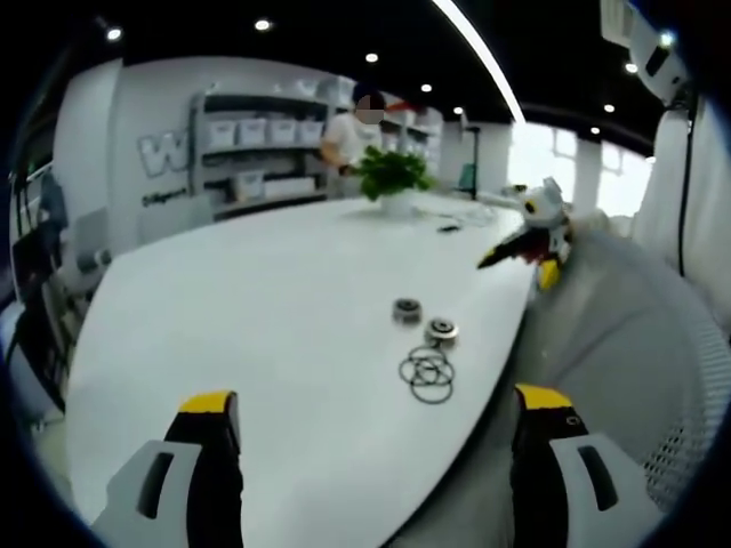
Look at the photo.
**How much larger is the depth of the point at (515, 169) than that of the point at (168, 268)?
Options: 68.6 inches | 35.3 inches | 133.3 inches**
133.3 inches

**Okay, the point at (419, 121) versus the point at (399, 204): which one's closer to the camera?
Options: the point at (399, 204) | the point at (419, 121)**
the point at (399, 204)

**Of the two, the point at (254, 403) and the point at (527, 404), which is closest to the camera?
Options: the point at (254, 403) | the point at (527, 404)**
the point at (527, 404)

**Please tell me the depth of the point at (579, 306) as seen from the camera.
Options: 4.8 inches | 1.5 inches | 8.7 inches | 2.7 inches**
8.7 inches

